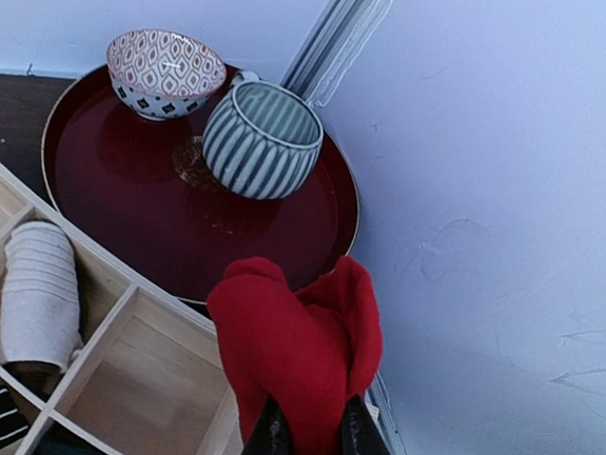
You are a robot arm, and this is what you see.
Q1. Along the viewing direction, how far away is point column 72, row 246? No need to be exact. Spell it out.
A1. nineteen centimetres

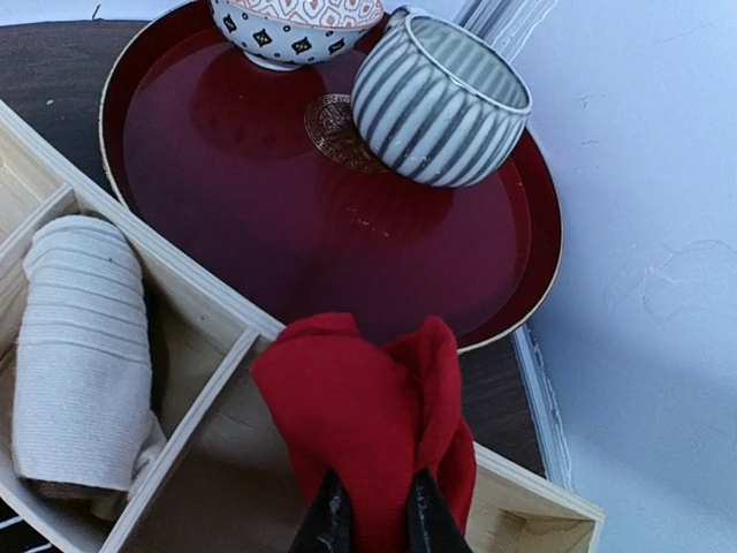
Q2. Along the viewing direction, how far away is point column 676, row 445? No need to be exact. Spell it out.
A2. eighteen centimetres

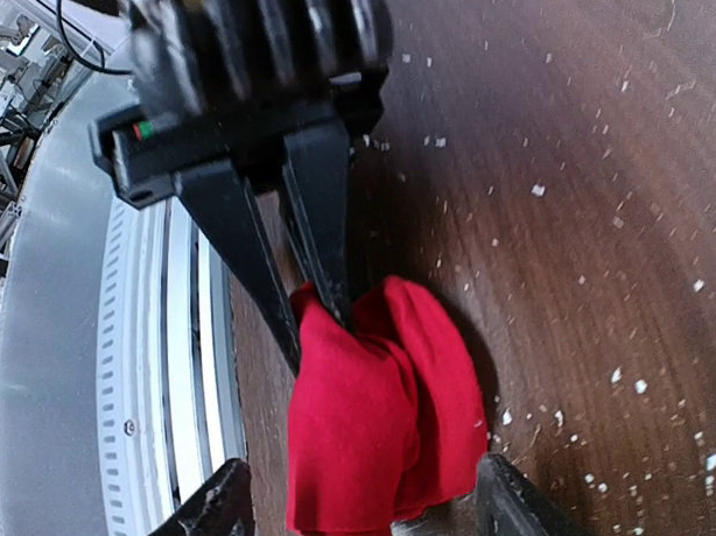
Q3. Along the viewing direction, how far away is point column 378, row 247? No need to be exact. Spell it out.
A3. seventeen centimetres

